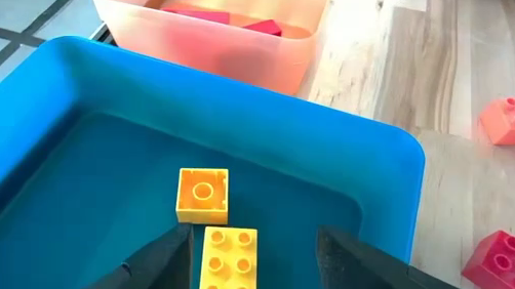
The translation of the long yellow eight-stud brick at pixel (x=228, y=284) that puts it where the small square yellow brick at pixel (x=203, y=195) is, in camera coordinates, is 0.6 inches to the left, 1.9 inches up and 1.3 inches forward.
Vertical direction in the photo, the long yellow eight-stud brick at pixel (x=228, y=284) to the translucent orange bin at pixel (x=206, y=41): up.
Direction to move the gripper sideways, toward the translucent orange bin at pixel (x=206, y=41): left.
